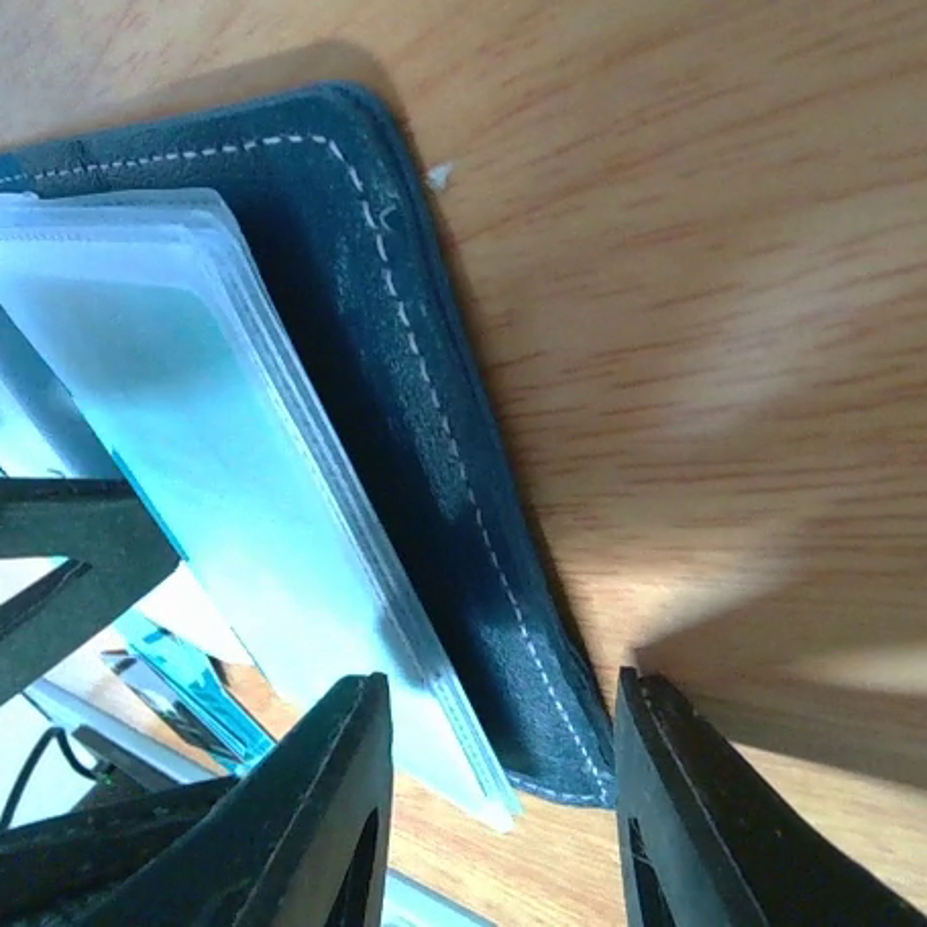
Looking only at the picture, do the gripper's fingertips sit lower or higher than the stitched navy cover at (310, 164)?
lower
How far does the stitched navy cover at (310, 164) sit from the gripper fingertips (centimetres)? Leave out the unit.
6.5
